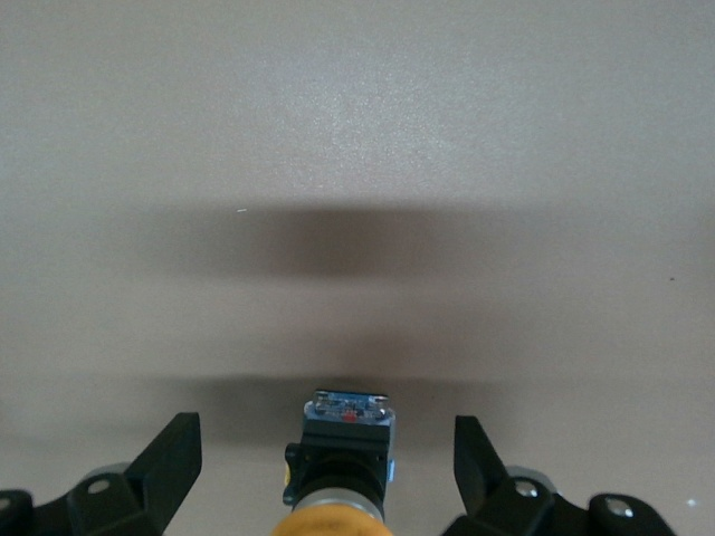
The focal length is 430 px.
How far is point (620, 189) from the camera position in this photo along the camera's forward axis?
0.557ft

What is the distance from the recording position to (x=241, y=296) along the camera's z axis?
0.598 feet

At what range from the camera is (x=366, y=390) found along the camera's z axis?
190 millimetres

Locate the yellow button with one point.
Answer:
(333, 522)

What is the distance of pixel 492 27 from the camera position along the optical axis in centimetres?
16.0

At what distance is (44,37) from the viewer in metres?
0.164

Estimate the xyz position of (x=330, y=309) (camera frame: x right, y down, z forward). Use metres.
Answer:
(-0.013, 0.017, 0.183)

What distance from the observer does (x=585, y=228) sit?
17.3cm

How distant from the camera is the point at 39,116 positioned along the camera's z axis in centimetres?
17.0

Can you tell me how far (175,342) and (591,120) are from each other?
0.632 ft

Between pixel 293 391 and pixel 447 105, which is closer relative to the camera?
pixel 447 105

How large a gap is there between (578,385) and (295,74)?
174mm

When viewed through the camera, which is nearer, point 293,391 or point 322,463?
point 322,463

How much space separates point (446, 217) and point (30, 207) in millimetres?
171

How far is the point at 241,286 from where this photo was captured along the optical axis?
0.181m

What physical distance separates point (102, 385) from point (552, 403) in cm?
20.0

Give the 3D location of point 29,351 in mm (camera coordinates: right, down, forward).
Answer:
(-147, 36, 190)

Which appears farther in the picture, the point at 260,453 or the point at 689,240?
the point at 260,453
